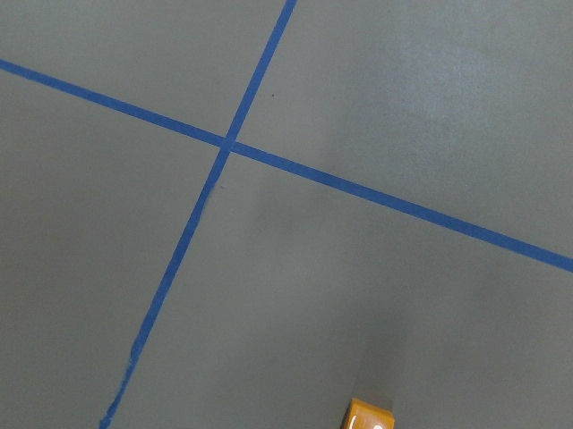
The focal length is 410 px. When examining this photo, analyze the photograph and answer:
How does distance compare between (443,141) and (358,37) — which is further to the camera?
(358,37)

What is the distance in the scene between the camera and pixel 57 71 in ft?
1.343

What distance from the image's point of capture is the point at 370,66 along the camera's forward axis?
0.370 meters

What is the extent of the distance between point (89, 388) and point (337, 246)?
241 mm

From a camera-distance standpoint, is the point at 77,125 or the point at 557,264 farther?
the point at 77,125

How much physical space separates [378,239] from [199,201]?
0.520ft

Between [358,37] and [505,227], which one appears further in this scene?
[358,37]

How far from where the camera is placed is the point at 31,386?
0.354 meters

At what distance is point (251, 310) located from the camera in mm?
344

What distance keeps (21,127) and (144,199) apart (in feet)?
0.500

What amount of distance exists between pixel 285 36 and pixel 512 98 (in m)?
0.207

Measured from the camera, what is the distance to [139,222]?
37.0cm

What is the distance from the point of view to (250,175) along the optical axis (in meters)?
0.365

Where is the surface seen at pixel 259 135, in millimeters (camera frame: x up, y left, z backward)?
(70, 25, -371)

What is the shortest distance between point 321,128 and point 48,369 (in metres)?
0.316

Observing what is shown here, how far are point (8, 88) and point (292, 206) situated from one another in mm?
314

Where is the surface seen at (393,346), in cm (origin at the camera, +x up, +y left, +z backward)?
(-10.5, -8.3, -32.5)

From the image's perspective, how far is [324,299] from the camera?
1.108 feet

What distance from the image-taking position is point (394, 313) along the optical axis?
329 millimetres

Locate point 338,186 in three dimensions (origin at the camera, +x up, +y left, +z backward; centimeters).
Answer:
(2.3, -4.4, -35.4)

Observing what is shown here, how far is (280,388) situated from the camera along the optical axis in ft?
1.081
